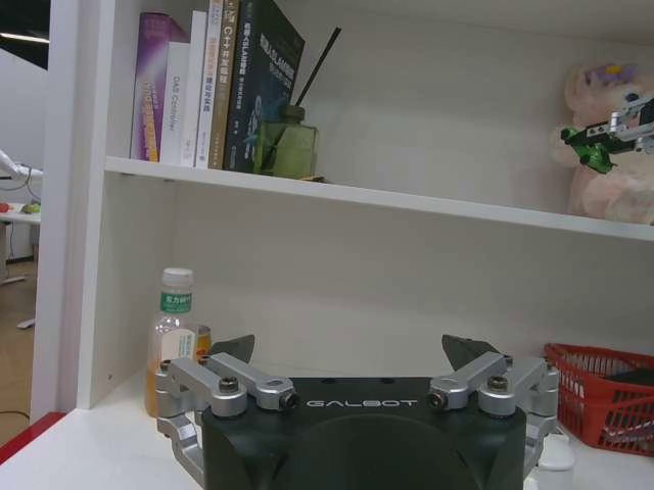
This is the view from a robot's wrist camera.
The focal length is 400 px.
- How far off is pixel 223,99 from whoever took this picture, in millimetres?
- approximately 551 mm
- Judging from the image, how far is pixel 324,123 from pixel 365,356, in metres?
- approximately 0.449 m
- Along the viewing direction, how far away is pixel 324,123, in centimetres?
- approximately 73.7 cm
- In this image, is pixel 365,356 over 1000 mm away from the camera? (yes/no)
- no
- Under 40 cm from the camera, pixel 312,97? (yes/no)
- no
